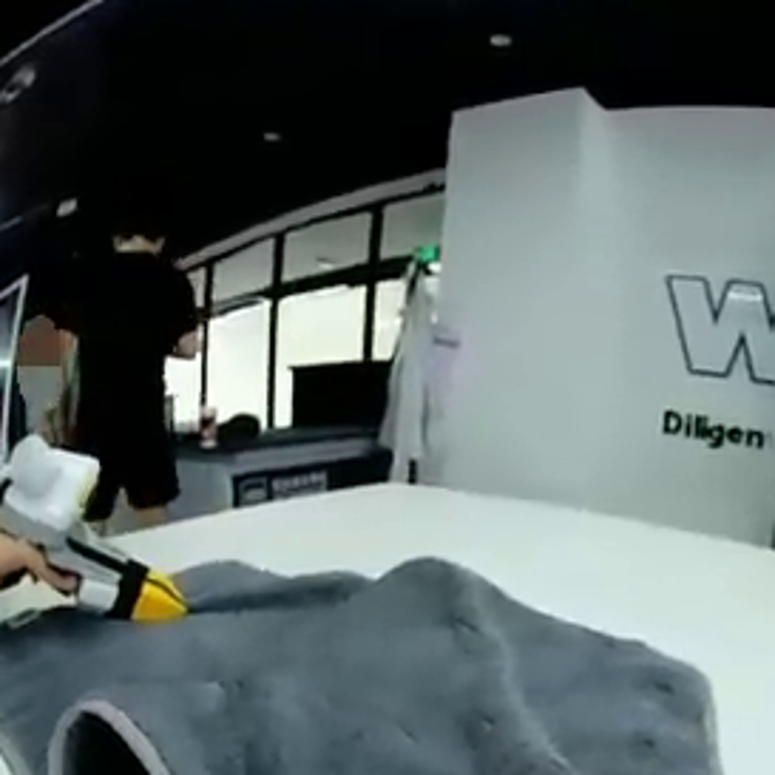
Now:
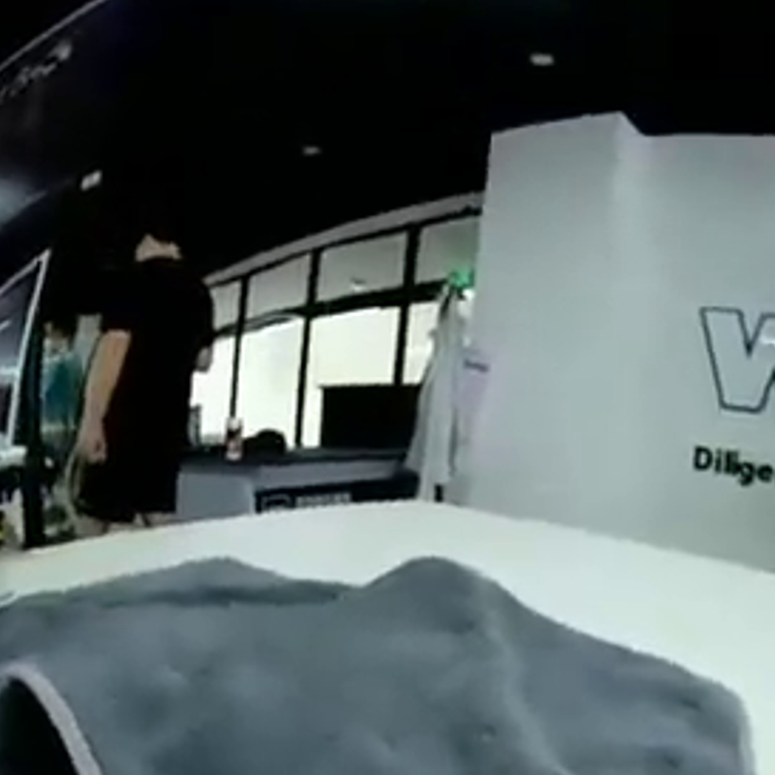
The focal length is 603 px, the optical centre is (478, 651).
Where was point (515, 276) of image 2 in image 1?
[480, 253]
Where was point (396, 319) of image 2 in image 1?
[362, 296]
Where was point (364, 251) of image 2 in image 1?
[328, 231]
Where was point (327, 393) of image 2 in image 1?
[297, 373]
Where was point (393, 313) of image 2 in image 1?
[359, 291]
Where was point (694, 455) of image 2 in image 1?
[663, 420]
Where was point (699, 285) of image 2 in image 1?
[665, 255]
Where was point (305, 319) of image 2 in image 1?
[271, 301]
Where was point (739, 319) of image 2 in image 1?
[705, 286]
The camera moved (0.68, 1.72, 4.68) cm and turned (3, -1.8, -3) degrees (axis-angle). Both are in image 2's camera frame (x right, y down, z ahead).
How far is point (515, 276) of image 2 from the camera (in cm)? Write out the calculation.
In image 1: (480, 253)
Lens distortion: too large to triangulate
Depth by eye: about 245.6 cm
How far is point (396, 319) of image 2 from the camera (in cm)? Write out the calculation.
In image 1: (362, 296)
Lens distortion: too large to triangulate
Depth by eye: about 377.3 cm
